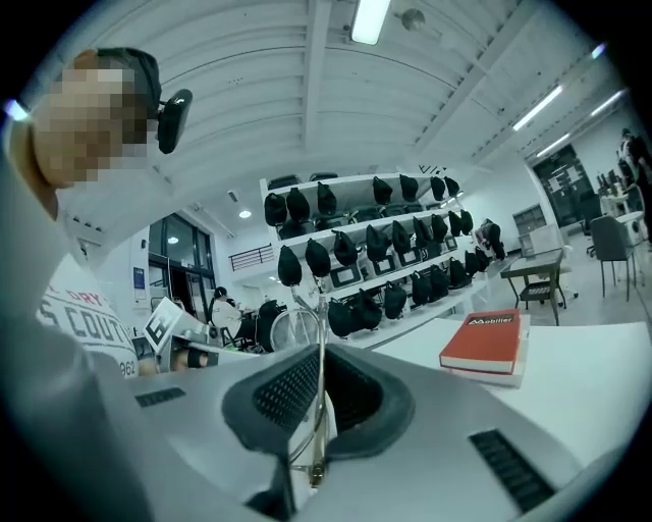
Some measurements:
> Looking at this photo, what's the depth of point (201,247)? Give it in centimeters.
472 cm.
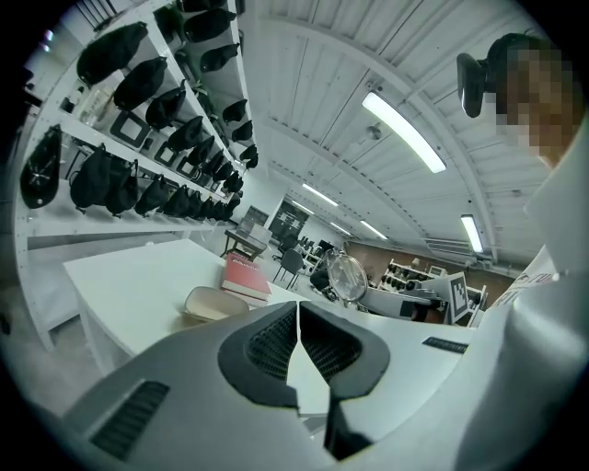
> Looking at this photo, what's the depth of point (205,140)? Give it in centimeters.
78 cm.
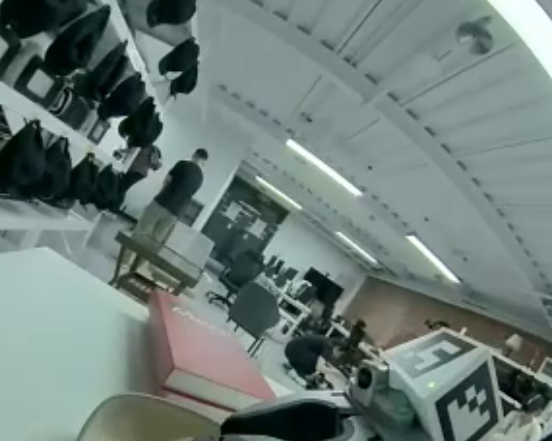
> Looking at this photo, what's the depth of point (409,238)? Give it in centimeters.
407 cm.
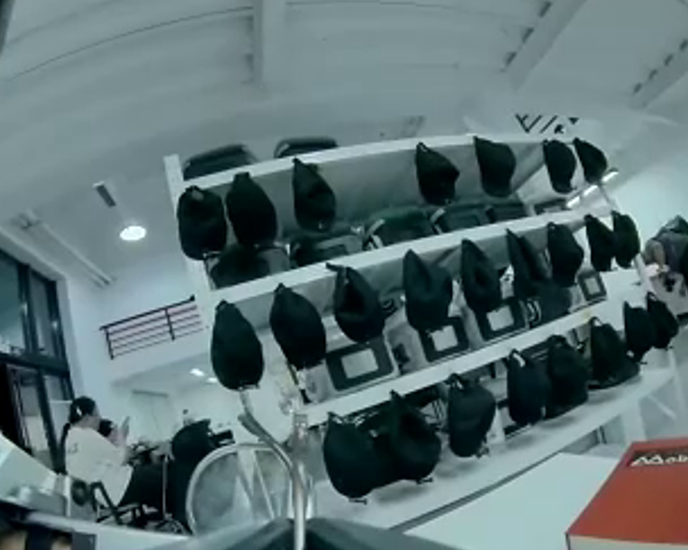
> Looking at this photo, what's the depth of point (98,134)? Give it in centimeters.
159 cm.
